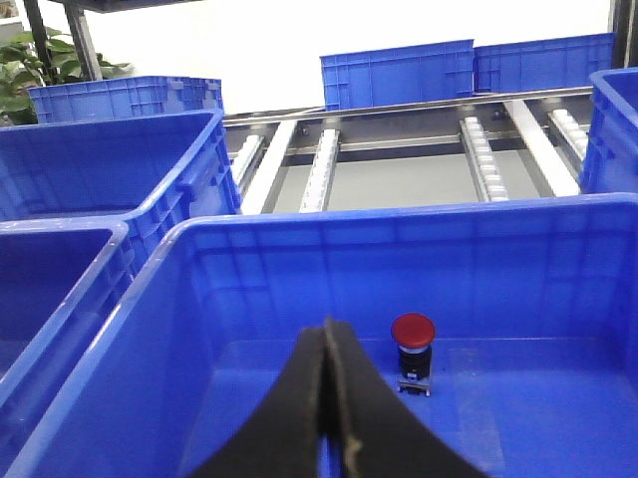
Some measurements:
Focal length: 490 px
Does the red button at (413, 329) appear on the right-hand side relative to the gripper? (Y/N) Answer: Y
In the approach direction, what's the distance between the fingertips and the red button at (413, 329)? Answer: about 281 millimeters
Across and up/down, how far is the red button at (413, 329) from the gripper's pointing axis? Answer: 81 millimeters right, 167 millimeters down
